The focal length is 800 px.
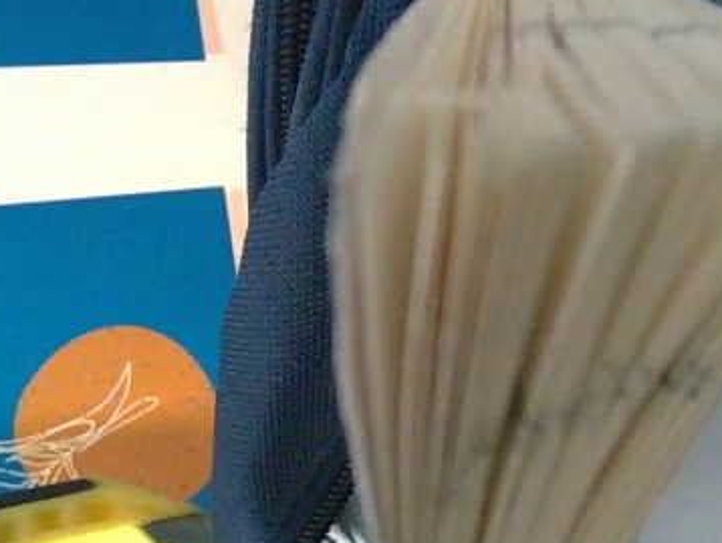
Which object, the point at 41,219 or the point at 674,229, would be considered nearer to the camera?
the point at 674,229

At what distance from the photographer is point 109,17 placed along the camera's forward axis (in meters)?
0.70

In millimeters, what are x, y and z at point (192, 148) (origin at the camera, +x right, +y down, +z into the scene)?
(-141, -103, 705)

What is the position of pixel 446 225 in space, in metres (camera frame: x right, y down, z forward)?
(0.005, -0.003, 0.049)

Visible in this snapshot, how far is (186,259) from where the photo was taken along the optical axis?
0.70 m

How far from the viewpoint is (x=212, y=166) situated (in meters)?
0.71

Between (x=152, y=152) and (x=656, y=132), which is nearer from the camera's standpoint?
(x=656, y=132)

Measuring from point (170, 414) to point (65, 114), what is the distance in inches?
10.17

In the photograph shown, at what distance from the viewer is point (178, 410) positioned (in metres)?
0.68

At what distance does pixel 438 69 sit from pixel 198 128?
0.68 meters

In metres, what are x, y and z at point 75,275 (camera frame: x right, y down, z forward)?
(-0.229, 0.005, 0.673)

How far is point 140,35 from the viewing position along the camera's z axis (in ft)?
2.30

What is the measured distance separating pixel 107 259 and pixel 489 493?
2.185ft

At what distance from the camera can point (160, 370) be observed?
683 millimetres

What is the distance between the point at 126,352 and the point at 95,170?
0.493 ft

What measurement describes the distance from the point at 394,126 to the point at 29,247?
670mm

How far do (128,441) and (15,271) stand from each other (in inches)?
6.35

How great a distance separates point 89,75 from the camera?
2.260ft

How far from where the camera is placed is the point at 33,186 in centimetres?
67.0

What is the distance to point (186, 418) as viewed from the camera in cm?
68.5

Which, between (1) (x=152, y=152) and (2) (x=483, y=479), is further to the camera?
(1) (x=152, y=152)
